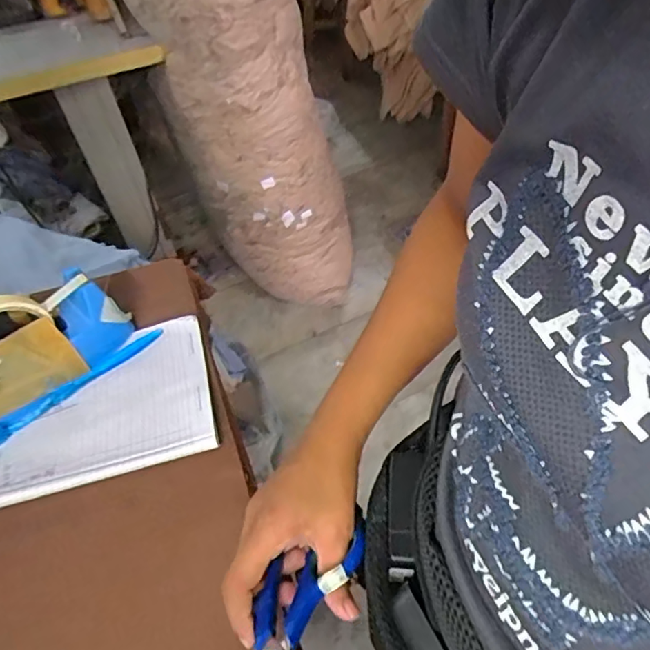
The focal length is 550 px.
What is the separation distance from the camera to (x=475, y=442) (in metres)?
0.29

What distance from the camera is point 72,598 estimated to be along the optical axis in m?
0.43

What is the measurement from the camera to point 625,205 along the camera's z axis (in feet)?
0.54

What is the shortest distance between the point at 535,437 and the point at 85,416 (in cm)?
43.1

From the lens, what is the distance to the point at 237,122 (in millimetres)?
1222

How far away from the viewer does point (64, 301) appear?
20.03 inches

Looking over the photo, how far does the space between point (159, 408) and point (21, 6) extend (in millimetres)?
1214

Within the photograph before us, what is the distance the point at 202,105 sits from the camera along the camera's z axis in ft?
3.93

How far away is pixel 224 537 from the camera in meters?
0.46

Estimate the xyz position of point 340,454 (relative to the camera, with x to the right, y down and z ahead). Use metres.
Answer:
(0.012, 0.090, 0.386)

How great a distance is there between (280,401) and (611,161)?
134.8cm

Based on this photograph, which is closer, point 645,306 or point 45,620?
point 645,306

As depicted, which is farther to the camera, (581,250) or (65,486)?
(65,486)

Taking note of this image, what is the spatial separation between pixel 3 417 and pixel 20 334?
7.8 centimetres

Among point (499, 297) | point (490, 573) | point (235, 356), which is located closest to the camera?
point (499, 297)

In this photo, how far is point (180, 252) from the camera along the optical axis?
1775mm

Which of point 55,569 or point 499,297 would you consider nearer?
point 499,297

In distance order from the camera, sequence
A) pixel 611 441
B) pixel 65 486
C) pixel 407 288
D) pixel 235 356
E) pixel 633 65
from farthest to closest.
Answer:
pixel 235 356 → pixel 65 486 → pixel 407 288 → pixel 611 441 → pixel 633 65

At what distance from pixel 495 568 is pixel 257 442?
897 millimetres

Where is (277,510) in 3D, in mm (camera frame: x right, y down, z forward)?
(-30, 120, 361)

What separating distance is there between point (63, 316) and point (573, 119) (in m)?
0.47

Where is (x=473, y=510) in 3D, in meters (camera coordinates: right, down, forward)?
(0.076, 0.095, 0.277)

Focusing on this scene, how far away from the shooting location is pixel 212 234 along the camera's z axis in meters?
1.83
